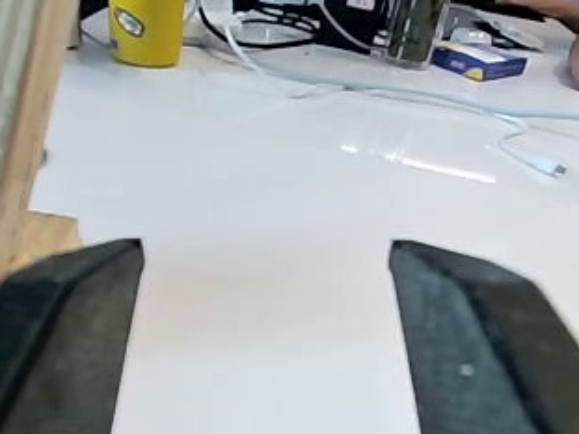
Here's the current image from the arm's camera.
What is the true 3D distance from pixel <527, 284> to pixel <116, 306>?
roughly 60 millimetres
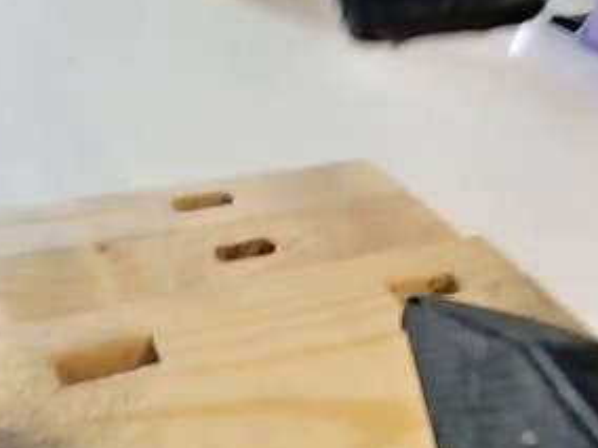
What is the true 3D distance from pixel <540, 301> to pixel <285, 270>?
roughly 106 millimetres
